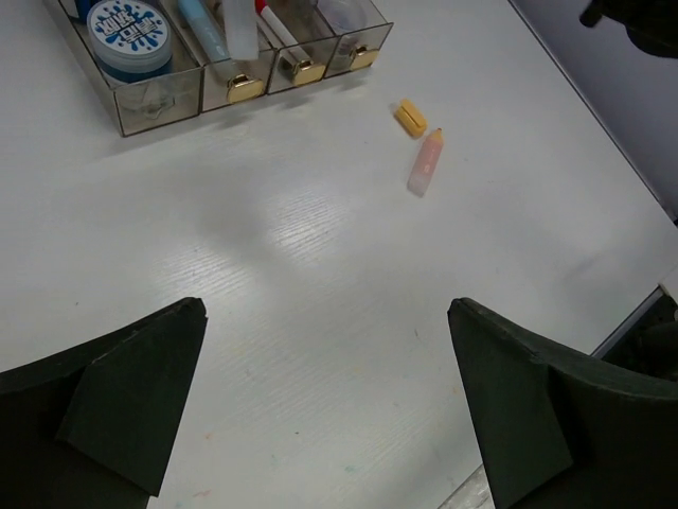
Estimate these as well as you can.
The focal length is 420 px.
Seen from the camera, point (305, 390) lies at a depth of 35.4 centimeters.
From the lens, point (194, 261) is about 35.8 centimeters away.
The z-distance from the camera to point (73, 310) is 31.3 centimeters.
Point (273, 456) lies at roughly 32.7 centimeters from the camera.
Point (305, 390) and point (273, 456) are 5.7 centimeters apart.
From the lens, point (90, 55) is about 33.3 centimeters away.
